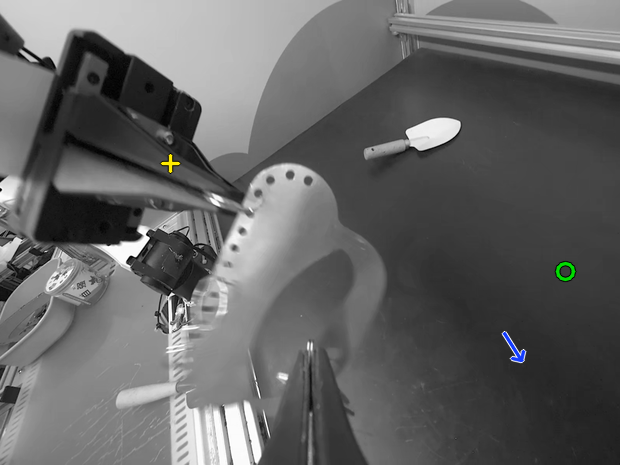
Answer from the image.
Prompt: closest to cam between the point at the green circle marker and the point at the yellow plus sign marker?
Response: the point at the yellow plus sign marker

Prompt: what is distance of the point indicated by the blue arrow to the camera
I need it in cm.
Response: 28.9 cm

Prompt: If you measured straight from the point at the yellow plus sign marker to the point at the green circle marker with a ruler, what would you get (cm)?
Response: 41.8 cm

